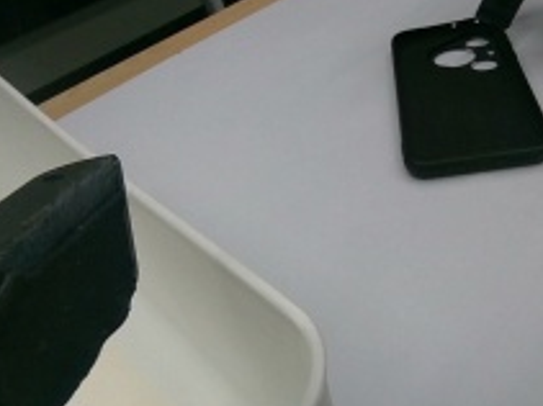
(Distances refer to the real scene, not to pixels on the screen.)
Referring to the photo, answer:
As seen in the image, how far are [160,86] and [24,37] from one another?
142.8cm

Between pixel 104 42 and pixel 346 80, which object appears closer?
pixel 346 80

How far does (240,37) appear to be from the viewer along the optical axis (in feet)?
1.65

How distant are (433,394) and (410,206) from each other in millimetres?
104

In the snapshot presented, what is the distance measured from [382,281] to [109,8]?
1736 mm

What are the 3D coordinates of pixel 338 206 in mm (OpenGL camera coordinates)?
(35, -2, -287)

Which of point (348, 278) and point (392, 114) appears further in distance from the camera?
point (392, 114)

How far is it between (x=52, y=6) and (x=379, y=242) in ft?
6.46

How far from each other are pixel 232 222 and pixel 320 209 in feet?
0.15

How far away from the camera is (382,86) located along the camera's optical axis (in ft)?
1.22

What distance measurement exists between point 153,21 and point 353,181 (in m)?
1.72

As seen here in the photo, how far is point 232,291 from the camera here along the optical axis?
0.14 m

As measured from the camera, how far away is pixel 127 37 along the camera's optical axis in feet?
6.04

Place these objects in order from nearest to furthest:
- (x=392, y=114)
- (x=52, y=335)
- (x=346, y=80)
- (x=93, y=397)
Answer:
(x=52, y=335)
(x=93, y=397)
(x=392, y=114)
(x=346, y=80)

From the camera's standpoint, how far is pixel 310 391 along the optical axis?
9.8cm

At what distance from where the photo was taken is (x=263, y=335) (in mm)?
140

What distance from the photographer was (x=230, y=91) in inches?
16.65

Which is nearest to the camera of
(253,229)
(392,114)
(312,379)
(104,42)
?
(312,379)

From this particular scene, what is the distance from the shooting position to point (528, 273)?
0.22 meters

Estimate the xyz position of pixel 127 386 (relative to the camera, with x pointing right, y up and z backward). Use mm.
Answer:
(-56, -74, -233)

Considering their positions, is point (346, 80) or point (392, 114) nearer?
point (392, 114)

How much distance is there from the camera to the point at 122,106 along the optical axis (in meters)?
0.45

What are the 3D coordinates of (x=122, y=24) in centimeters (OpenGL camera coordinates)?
(-45.5, 55.8, -181.2)
